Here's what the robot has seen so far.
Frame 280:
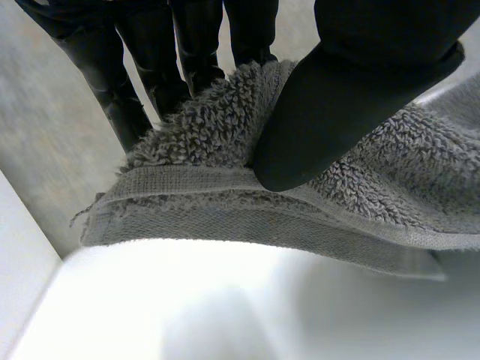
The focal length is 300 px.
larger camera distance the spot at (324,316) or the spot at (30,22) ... The spot at (30,22).
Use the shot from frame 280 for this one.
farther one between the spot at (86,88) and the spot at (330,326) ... The spot at (86,88).
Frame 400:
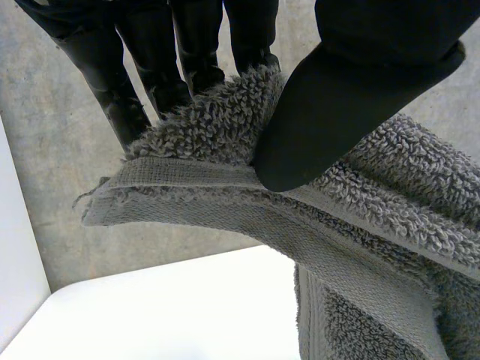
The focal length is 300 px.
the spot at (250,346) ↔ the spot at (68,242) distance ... 445 millimetres.
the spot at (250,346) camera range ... 389 millimetres.
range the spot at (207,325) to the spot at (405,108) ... 647 millimetres.
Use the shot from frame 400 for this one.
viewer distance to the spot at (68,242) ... 613 millimetres.
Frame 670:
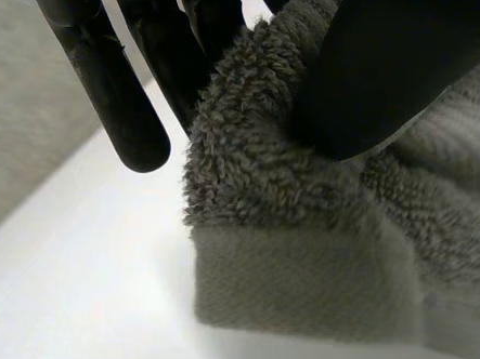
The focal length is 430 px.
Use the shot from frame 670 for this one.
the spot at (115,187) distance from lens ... 482 millimetres.
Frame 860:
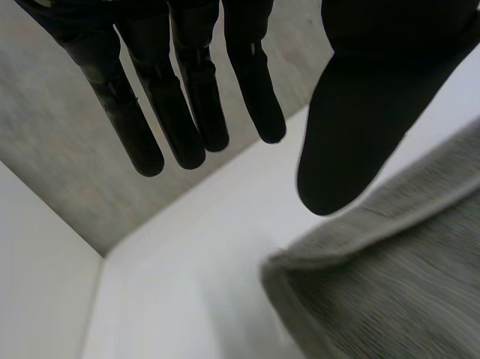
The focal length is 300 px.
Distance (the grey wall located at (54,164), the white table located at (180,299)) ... 391 millimetres.
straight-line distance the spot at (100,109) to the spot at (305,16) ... 471 millimetres.
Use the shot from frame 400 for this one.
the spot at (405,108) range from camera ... 699 millimetres.
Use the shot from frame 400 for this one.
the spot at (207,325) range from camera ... 440 millimetres.
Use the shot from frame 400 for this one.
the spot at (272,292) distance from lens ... 499 millimetres.
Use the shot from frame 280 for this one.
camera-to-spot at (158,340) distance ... 329 millimetres.
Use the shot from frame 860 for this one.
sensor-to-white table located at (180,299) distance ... 369 millimetres.
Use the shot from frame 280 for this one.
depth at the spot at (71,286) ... 505 millimetres.
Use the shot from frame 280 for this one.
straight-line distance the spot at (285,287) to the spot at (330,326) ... 74 millimetres.
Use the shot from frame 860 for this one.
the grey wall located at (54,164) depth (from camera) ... 564 millimetres.
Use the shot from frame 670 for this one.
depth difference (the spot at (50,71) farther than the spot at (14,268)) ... 97 millimetres.
